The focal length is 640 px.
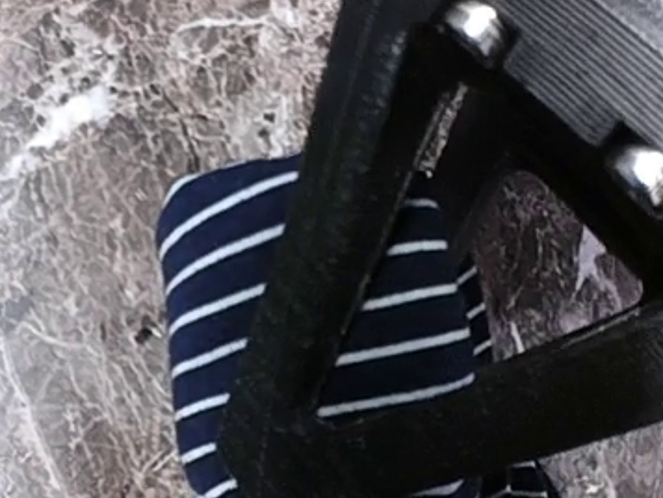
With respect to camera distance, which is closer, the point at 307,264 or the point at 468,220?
the point at 307,264

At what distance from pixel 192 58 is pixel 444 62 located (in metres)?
0.081

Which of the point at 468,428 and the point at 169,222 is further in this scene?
the point at 169,222

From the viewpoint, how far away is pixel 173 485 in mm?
112

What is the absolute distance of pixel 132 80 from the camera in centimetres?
12.4

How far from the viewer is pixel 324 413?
0.254ft

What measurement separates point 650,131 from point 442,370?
47 millimetres

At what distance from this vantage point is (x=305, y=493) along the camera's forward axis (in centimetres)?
7.4

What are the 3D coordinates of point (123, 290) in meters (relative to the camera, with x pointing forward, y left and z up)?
(0.116, 0.039, -0.008)

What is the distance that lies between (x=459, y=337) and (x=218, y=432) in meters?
0.037

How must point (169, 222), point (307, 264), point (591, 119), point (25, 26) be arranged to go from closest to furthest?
point (591, 119) < point (307, 264) < point (169, 222) < point (25, 26)

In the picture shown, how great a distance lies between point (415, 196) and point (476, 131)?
28 mm

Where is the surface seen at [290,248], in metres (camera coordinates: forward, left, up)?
(0.071, 0.005, 0.000)

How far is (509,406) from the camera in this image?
0.193 feet

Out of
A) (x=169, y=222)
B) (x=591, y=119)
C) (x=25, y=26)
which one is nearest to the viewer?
(x=591, y=119)

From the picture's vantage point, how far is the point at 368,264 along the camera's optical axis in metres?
0.072

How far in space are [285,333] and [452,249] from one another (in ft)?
0.168

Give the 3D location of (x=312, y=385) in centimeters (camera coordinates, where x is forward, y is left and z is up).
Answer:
(7.6, 0.2, -1.6)

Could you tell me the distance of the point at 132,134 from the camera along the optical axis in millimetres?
122

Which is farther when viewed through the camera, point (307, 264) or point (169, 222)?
point (169, 222)

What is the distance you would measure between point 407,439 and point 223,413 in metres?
0.027

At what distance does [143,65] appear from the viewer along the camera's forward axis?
12.5cm

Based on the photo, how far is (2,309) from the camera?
0.356ft
